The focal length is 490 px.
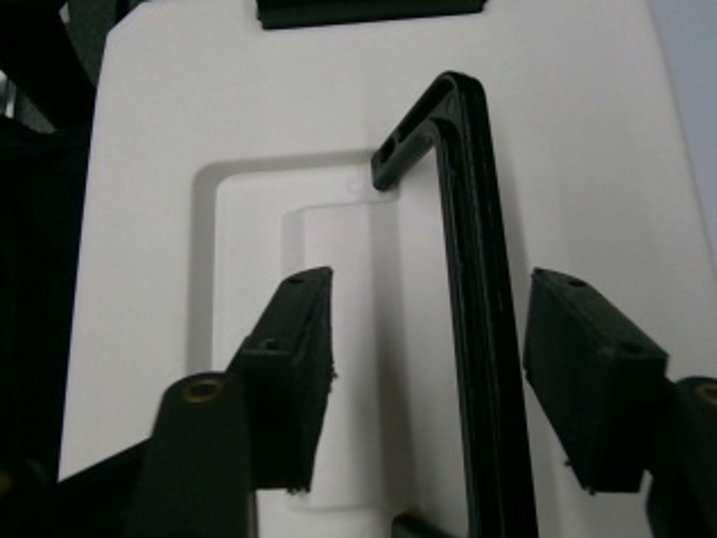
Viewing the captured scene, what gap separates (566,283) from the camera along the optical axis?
0.302ft

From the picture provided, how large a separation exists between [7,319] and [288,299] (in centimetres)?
32.3

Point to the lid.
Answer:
(582, 134)

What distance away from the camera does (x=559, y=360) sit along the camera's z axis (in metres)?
0.086

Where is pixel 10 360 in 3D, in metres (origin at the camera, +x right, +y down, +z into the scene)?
(-0.220, 0.058, 0.320)

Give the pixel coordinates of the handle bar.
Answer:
(473, 279)

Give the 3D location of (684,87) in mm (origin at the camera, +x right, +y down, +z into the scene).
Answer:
(193, -108, 280)

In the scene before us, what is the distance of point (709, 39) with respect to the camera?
0.285 meters

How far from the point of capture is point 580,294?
8.7 cm

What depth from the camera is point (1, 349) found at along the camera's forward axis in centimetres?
32.1

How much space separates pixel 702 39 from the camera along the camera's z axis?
0.935ft

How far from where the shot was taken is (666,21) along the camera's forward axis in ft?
0.951

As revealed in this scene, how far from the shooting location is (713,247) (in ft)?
0.851
